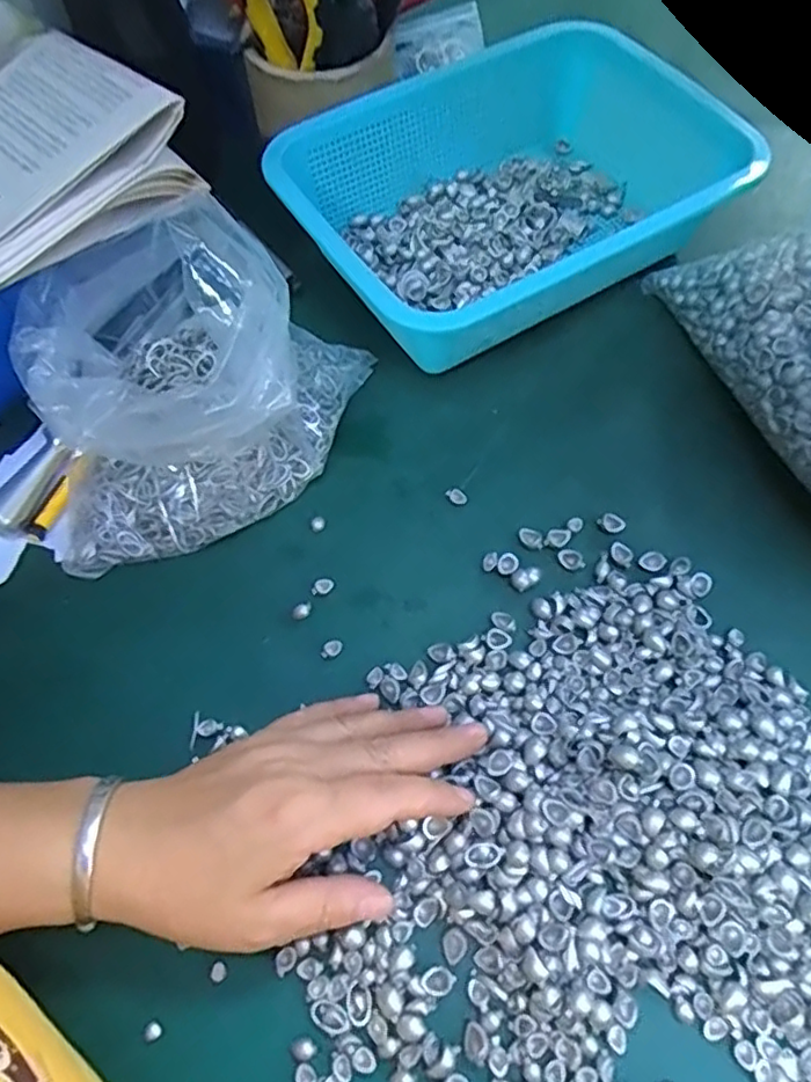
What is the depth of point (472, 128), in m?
0.416
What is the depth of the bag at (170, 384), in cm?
38.4
